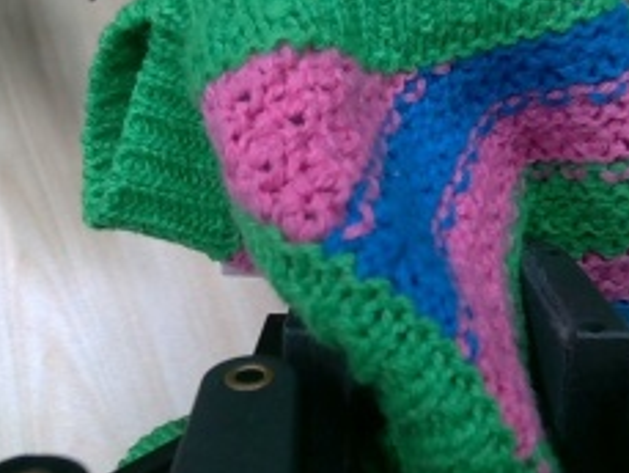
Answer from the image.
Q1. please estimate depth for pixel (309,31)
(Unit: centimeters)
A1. 7.0 centimetres.

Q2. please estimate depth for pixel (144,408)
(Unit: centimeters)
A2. 23.1 centimetres.

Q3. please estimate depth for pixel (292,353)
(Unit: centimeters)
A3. 7.9 centimetres.

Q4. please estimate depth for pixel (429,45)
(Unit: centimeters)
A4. 7.5 centimetres.

